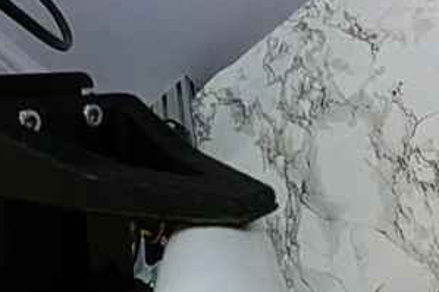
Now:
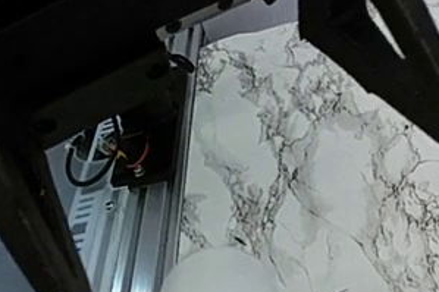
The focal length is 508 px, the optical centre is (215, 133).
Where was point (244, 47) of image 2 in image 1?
[228, 82]
